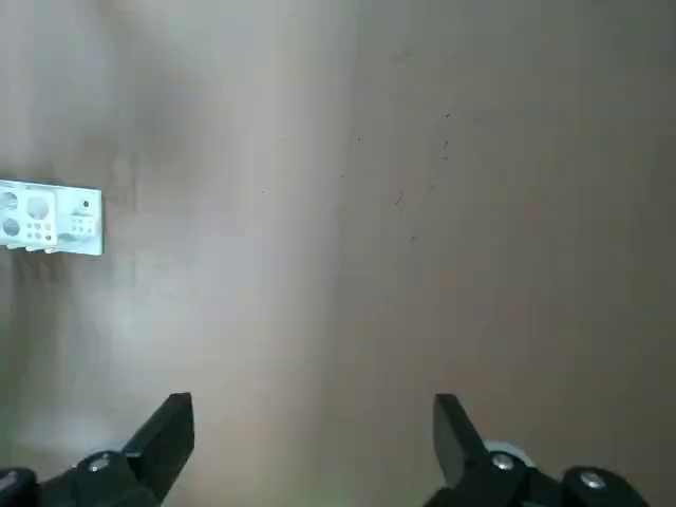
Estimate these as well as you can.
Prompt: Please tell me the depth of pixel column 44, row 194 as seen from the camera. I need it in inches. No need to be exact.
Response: Roughly 20 in from the viewpoint.

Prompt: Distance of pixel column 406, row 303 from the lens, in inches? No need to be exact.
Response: 23 in from the camera.

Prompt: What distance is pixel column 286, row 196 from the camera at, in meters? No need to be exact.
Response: Its depth is about 0.58 m.

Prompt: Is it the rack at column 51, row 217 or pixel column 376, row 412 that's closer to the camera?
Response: That would be the rack at column 51, row 217.

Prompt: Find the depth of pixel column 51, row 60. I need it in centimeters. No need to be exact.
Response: Close to 58 cm.

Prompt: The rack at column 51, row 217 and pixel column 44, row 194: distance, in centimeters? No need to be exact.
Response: It comes to 3 cm.

